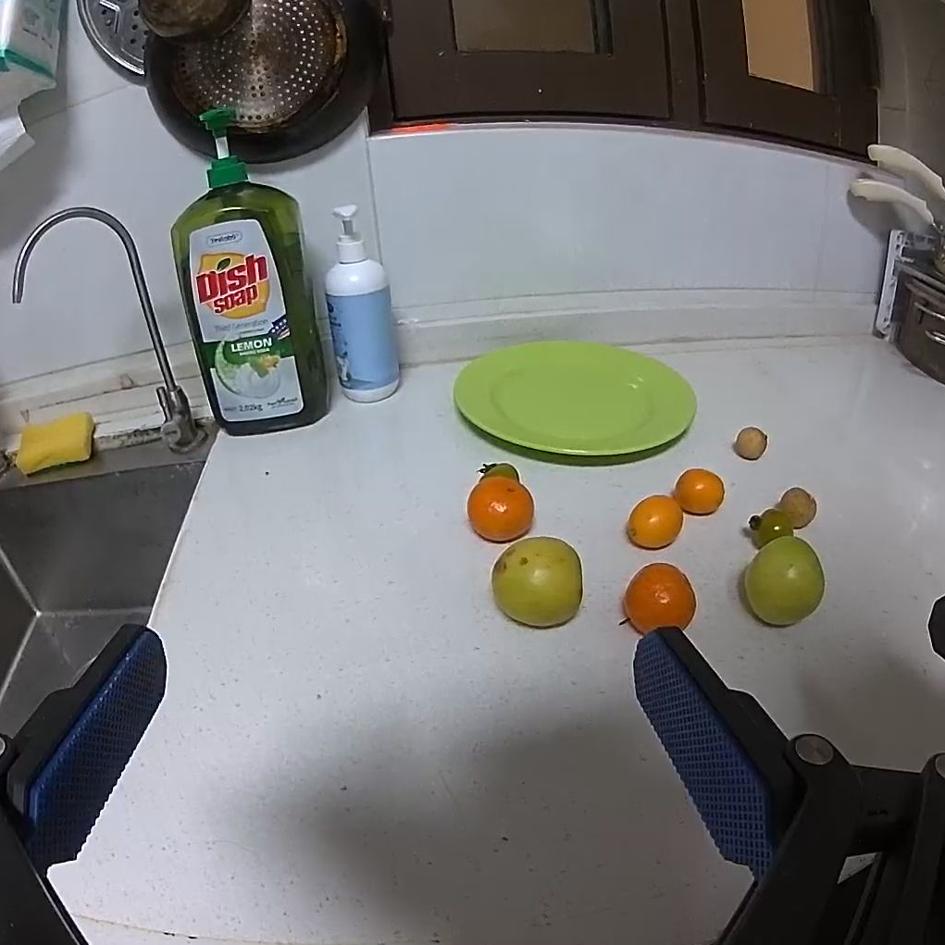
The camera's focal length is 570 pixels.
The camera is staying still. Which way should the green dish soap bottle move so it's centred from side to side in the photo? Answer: right
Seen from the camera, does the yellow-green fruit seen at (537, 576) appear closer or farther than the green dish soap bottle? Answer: closer
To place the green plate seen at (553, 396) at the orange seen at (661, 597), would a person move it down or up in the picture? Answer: down
